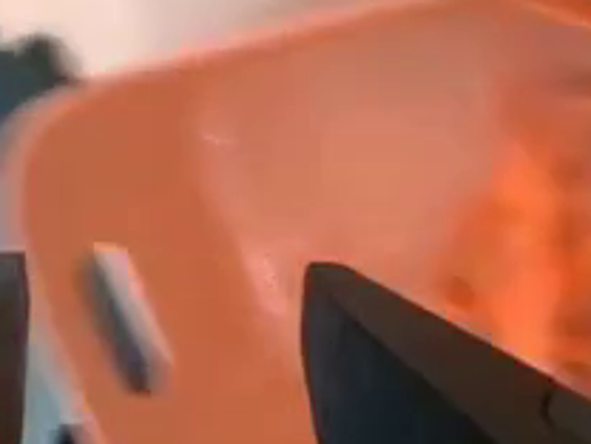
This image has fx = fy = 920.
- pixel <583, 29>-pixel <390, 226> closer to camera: Pixel <583, 29>
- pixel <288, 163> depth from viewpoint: 202 millimeters
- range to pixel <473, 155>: 185 millimeters
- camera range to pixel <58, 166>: 162 millimeters
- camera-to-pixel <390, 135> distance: 190 millimeters
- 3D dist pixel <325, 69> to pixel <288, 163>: 24 millimeters
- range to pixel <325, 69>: 187 millimeters
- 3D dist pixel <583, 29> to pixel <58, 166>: 93 millimeters
